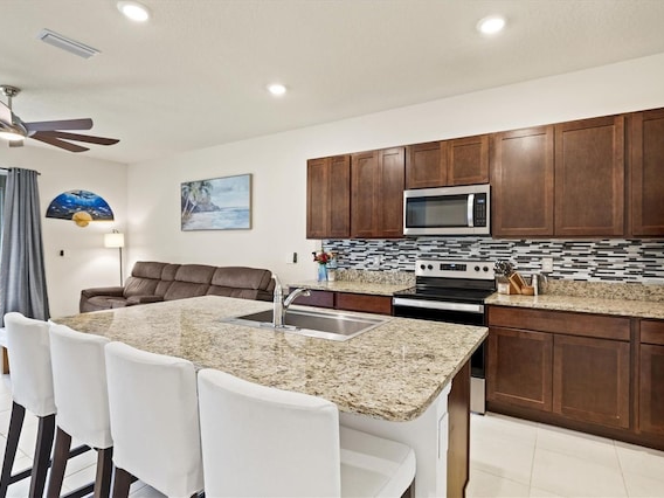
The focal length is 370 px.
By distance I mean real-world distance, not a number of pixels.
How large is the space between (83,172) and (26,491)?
5028 mm

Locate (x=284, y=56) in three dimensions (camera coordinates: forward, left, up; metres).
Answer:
(2.66, 0.34, 1.38)

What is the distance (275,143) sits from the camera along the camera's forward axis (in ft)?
15.0

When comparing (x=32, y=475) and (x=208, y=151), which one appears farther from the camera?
(x=208, y=151)

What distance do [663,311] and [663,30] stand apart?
175 centimetres

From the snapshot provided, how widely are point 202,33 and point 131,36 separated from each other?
480 mm

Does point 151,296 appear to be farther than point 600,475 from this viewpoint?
Yes

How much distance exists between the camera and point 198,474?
46.5 inches

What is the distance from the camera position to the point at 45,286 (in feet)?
17.0

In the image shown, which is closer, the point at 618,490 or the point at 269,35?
the point at 618,490

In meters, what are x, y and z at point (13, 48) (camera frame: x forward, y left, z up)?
(2.59, 2.18, 1.37)

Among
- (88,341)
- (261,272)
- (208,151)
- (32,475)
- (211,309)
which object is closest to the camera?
(88,341)

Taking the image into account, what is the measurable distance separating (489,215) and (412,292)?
2.82 ft

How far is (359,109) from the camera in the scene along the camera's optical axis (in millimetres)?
3679

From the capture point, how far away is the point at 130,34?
7.91 ft

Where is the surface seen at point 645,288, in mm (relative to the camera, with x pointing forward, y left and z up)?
(2565, -2233, -279)

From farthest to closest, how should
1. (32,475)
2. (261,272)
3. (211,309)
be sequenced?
(261,272), (211,309), (32,475)

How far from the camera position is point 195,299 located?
267 centimetres

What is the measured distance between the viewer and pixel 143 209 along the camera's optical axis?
242 inches

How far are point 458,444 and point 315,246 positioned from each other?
113 inches

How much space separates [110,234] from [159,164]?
1.34 meters

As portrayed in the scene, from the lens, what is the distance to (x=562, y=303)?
2.48 m

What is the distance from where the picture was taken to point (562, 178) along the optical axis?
8.50ft
